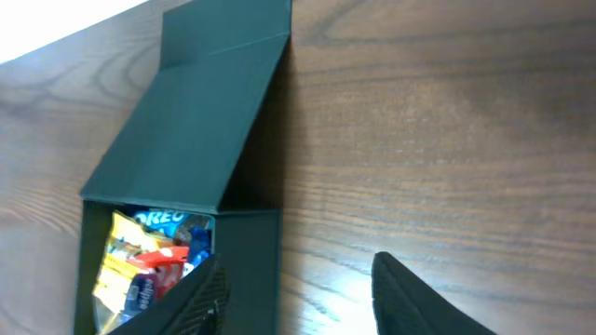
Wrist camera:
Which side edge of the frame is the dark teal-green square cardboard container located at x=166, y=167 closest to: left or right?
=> Left
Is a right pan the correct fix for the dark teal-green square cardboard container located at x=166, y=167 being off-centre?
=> No
